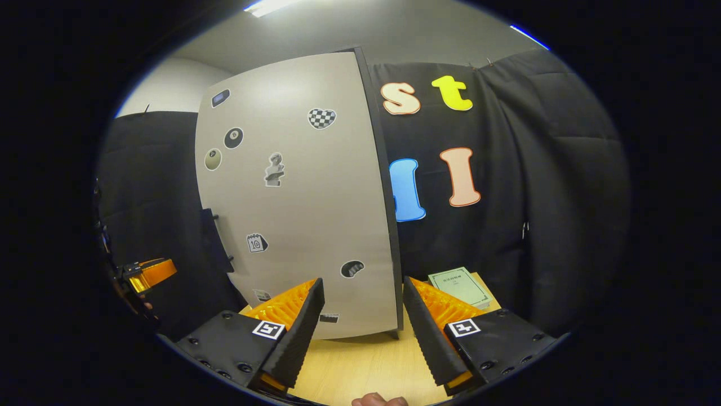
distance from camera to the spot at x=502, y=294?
approx. 680 millimeters

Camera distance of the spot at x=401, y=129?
approx. 779 millimeters

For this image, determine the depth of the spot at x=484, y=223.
approx. 774 millimeters

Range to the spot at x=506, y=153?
approx. 649 millimeters

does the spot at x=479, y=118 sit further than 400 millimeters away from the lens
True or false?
true

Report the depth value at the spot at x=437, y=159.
approx. 791 millimeters

